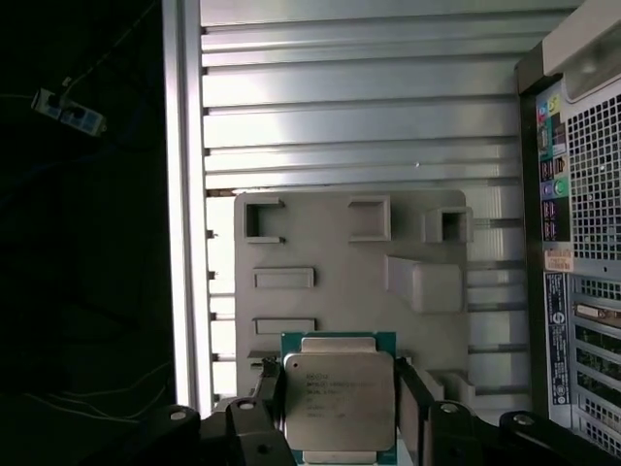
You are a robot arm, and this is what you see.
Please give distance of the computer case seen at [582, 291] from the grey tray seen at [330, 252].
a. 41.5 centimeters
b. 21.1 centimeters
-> b
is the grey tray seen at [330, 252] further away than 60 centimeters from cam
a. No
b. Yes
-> a
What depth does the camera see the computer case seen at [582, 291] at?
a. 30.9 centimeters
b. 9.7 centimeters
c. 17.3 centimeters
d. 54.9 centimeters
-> a
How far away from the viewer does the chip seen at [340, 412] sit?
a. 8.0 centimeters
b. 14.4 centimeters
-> b
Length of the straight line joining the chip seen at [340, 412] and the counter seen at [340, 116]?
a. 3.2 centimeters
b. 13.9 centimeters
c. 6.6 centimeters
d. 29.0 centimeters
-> d
